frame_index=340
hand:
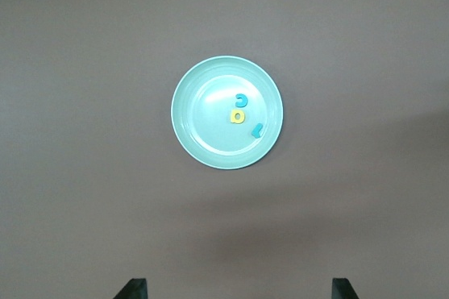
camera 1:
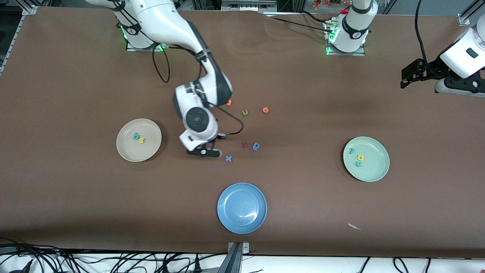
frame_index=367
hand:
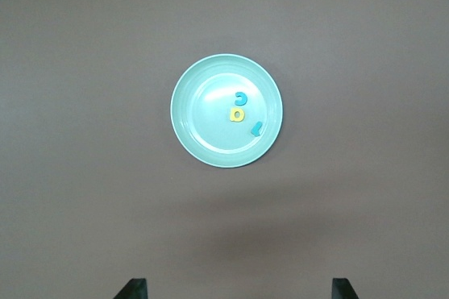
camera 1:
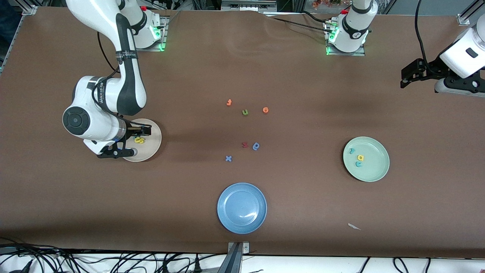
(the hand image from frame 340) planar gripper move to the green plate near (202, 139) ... left by 9.6 cm / up by 7.8 cm
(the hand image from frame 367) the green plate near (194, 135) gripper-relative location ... left by 11.0 cm / up by 8.3 cm / forward by 41.2 cm
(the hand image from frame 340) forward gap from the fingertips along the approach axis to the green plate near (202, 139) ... 41.7 cm
